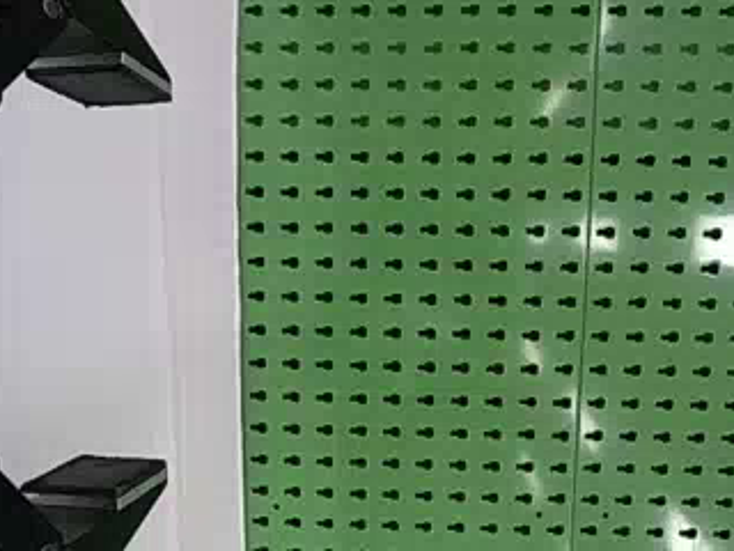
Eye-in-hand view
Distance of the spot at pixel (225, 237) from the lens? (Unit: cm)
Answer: 64.2
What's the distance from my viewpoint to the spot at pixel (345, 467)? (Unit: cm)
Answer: 67.8
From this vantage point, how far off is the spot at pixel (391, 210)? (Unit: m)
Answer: 0.641
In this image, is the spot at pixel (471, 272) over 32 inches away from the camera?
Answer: no
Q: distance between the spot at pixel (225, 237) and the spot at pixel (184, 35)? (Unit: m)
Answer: 0.254
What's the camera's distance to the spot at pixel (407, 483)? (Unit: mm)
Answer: 670
